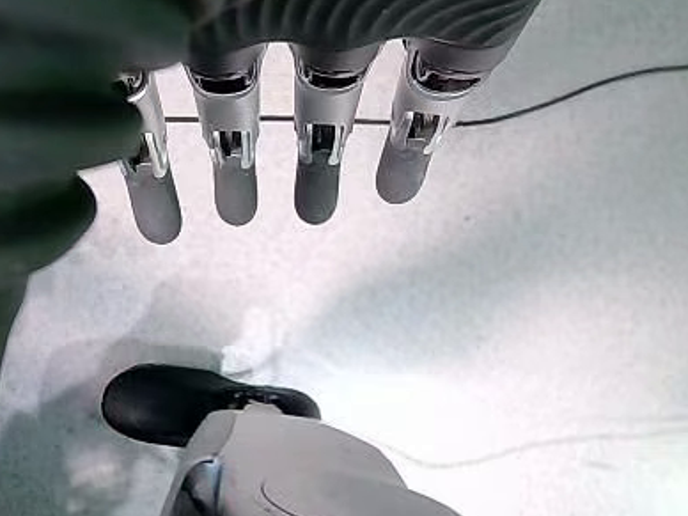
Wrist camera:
From where the camera stands, is the spot at pixel column 23, row 419 or the spot at pixel column 440, row 286 closer?
=> The spot at pixel column 23, row 419
Quick one: depth of the spot at pixel column 628, row 243?
=> 623 millimeters
dist the spot at pixel column 559, row 387 to the spot at pixel column 440, row 286?
=> 156 millimeters
Depth reading at the spot at pixel column 259, row 268?
=> 547 millimeters
how far apart the spot at pixel column 644, row 458 and the spot at pixel column 153, row 273
=> 523 millimeters
Estimate the distance between the camera and the spot at pixel column 153, row 273.
=> 526 millimeters
Between the spot at pixel column 259, row 268 and the spot at pixel column 628, row 243, how far is it?
=> 373 millimeters
